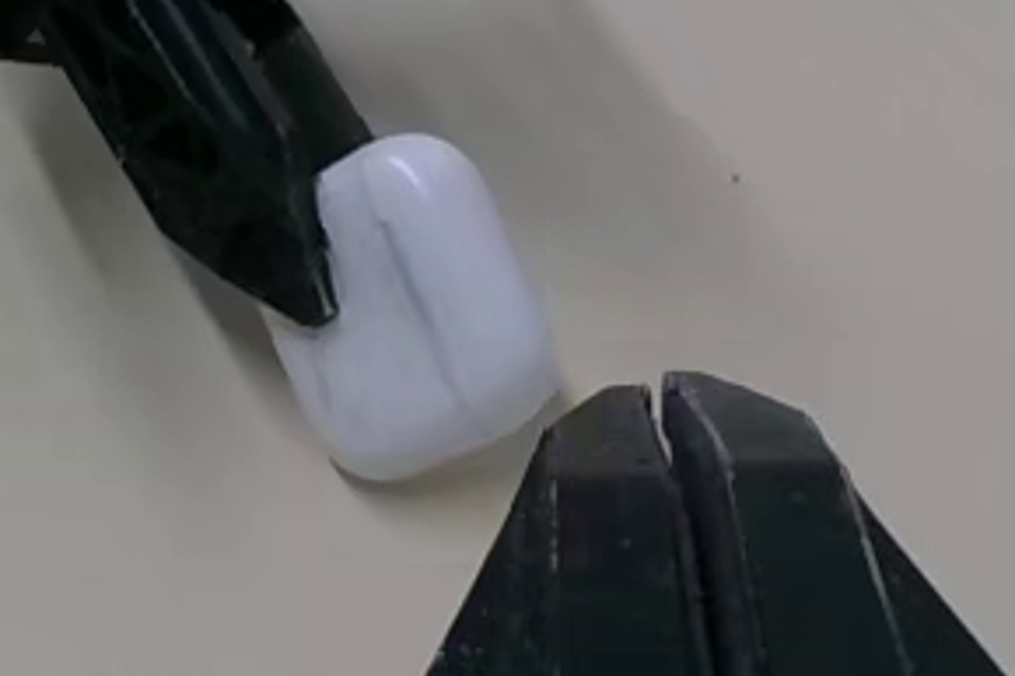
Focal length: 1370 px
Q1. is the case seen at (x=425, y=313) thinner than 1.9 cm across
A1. no

